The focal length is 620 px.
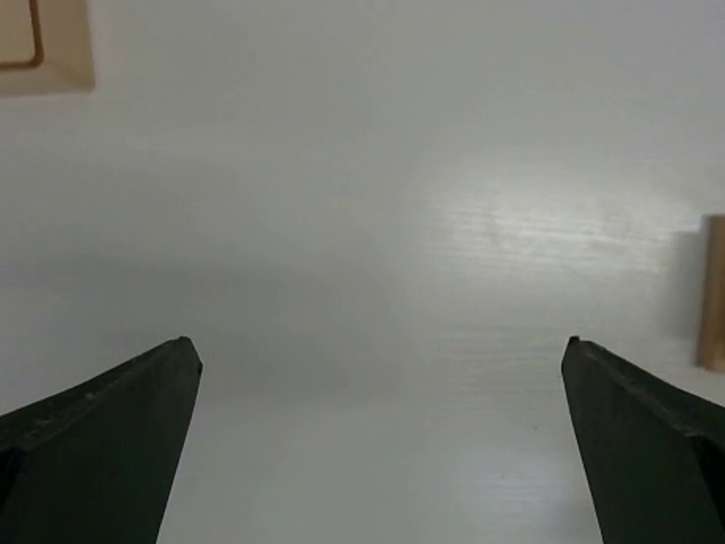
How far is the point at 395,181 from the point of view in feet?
1.108

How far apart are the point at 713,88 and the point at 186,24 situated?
29.2cm

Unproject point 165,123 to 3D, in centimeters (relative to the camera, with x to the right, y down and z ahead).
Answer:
(-10.4, -7.9, 33.5)

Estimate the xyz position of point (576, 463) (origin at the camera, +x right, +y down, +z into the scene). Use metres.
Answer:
(0.125, 0.112, 0.351)

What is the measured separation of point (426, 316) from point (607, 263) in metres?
0.108

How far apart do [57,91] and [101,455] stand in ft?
0.914

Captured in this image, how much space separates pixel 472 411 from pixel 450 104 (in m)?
0.172

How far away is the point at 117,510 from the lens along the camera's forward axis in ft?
0.362

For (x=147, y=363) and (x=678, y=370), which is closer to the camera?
(x=147, y=363)

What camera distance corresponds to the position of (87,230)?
339 millimetres

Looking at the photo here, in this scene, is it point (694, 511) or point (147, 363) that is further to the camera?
point (147, 363)

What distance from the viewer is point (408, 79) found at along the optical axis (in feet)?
1.094

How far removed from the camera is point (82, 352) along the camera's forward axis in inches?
13.55

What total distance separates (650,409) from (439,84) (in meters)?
0.271

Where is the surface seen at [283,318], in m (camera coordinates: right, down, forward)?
(-0.043, 0.026, 0.343)

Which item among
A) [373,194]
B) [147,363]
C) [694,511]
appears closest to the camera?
[694,511]

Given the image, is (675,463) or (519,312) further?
(519,312)

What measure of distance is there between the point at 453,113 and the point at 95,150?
7.59 inches

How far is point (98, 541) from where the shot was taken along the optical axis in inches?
4.11

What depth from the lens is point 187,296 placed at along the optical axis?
1.123 feet

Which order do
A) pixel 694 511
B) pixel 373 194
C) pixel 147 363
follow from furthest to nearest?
pixel 373 194
pixel 147 363
pixel 694 511

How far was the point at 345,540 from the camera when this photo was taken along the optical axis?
13.91 inches

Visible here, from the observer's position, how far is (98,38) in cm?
33.2
